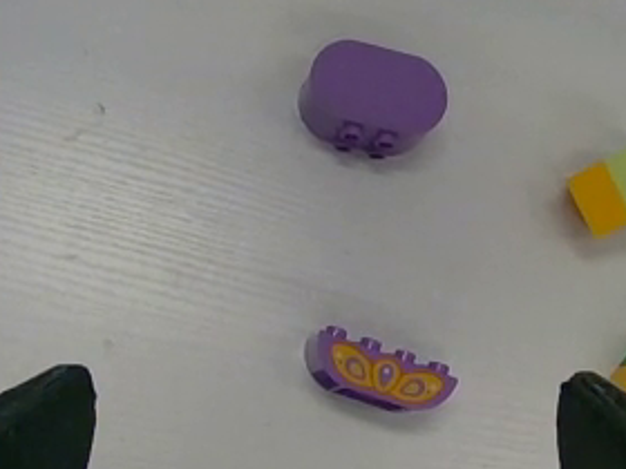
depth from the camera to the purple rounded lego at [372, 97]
~38.4 cm
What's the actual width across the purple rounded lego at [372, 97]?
~6.1 cm
